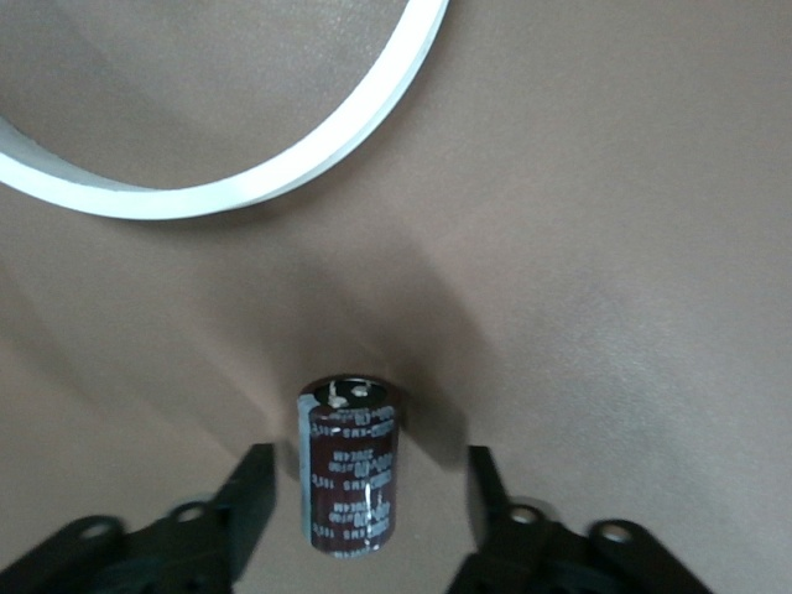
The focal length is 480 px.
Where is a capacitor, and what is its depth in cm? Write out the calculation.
Pixel: (349, 464)
Endpoints: (348, 375), (348, 557)
Size in pixels = 557 - 375 = 182 px
True size ≈ 5.3 cm
Depth = focal length * true size / size in pixels = 480 * 5.3 / 182 = 14.0 cm
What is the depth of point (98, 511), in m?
0.17
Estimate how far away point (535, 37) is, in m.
0.13
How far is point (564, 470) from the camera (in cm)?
16.1
